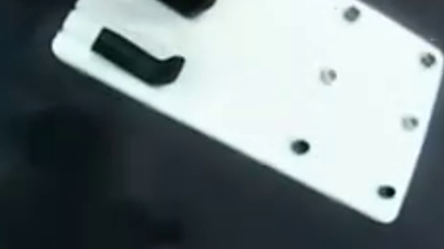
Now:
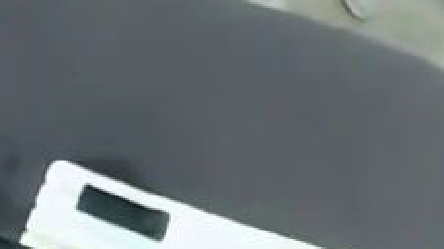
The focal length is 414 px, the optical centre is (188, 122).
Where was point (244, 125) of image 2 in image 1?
out of view
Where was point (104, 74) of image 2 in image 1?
out of view
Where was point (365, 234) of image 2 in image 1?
[404, 9]
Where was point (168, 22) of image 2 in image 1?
out of view
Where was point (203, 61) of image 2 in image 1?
out of view
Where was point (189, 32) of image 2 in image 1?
out of view
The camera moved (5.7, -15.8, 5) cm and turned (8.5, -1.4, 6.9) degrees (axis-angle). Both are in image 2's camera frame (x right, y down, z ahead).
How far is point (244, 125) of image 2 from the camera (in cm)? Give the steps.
Same point in image 1: out of view, so can't triangulate
Depth by eye ≈ 30.5 cm
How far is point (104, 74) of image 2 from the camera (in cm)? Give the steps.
Same point in image 1: out of view, so can't triangulate
Depth by eye ≈ 31.9 cm
